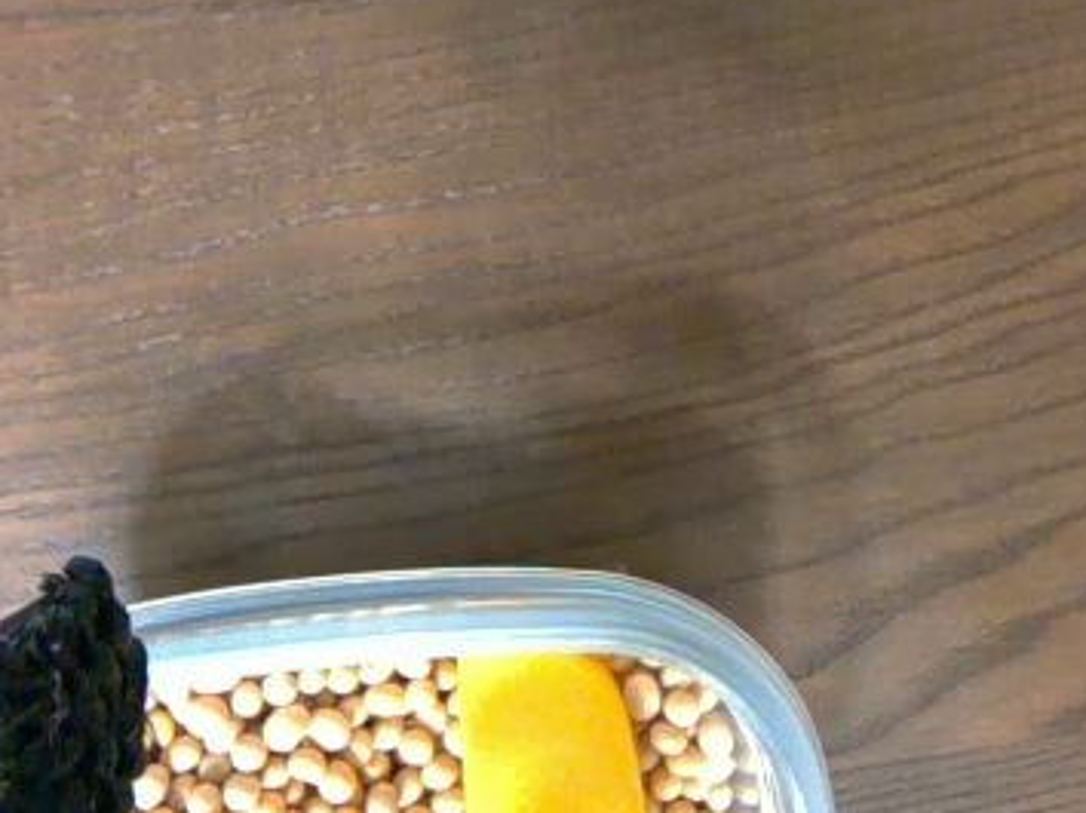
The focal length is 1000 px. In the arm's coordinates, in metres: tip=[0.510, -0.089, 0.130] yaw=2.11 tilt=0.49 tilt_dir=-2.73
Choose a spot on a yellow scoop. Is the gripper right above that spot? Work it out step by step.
Yellow scoop: pixel (547, 734)
Spot straight below the gripper: (566, 465)
Offset right in the image: about -0.004 m
Offset up in the image: about -0.038 m
Image right, in the arm's axes = (cos(yaw), sin(yaw)) = (cos(2.11), sin(2.11)) = (-0.513, 0.858)
Image up, in the arm's axes = (-sin(yaw), cos(yaw)) = (-0.858, -0.513)
Move = offset right * image right + offset up * image up = -0.004 * (-0.513, 0.858) + (-0.038) * (-0.858, -0.513) = (0.035, 0.016) m
New position = tip + move = (0.510, -0.089) + (0.035, 0.016) = (0.545, -0.073) m
Length of the move = sqrt(0.035^2 + 0.016^2) = 0.038 m
Lined up (within 0.02 m)? 0.038 >= 0.02, so no
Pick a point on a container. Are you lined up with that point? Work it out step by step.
Container: pixel (222, 636)
Spot straight below the gripper: (566, 465)
Offset right in the image: about -0.057 m
Offset up in the image: about -0.019 m
Image right, in the arm's axes = (cos(yaw), sin(yaw)) = (cos(2.11), sin(2.11)) = (-0.513, 0.858)
Image up, in the arm's axes = (-sin(yaw), cos(yaw)) = (-0.858, -0.513)
Move = offset right * image right + offset up * image up = -0.057 * (-0.513, 0.858) + (-0.019) * (-0.858, -0.513) = (0.046, -0.039) m
New position = tip + move = (0.510, -0.089) + (0.046, -0.039) = (0.556, -0.128) m
Length of the move = sqrt(0.046^2 + (-0.039)^2) = 0.060 m
Lined up (within 0.02 m)? 0.060 >= 0.02, so no
